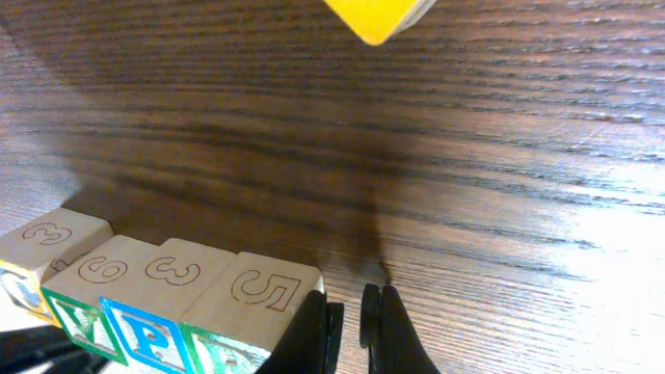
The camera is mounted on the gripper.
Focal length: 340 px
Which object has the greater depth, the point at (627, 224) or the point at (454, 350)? The point at (454, 350).
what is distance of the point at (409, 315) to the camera 10.0cm.
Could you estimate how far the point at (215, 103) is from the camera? 9.0cm.
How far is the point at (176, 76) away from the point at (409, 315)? 9.5cm.
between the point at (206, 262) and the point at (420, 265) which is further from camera The point at (206, 262).
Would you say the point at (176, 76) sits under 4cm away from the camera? No.
